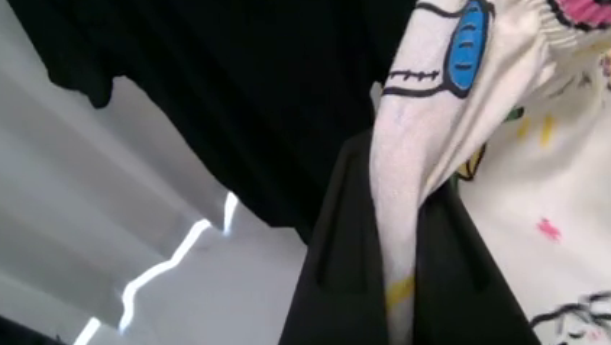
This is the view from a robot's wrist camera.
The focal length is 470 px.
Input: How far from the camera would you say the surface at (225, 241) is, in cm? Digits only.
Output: 147.7
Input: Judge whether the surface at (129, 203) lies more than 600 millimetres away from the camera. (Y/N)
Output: Y
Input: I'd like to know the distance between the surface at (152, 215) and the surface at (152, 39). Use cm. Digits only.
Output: 89.3
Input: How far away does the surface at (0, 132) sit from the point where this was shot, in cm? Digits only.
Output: 106.6
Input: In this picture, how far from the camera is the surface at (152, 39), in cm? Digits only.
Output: 58.3
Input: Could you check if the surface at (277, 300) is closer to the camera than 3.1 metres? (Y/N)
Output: Y
